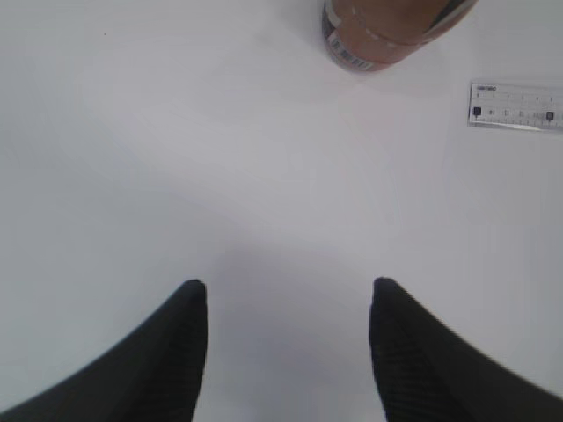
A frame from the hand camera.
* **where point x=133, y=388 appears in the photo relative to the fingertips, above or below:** Below
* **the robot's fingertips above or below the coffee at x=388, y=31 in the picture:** Below
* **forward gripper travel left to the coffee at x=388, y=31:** 0.109 m
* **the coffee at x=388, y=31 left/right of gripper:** Right
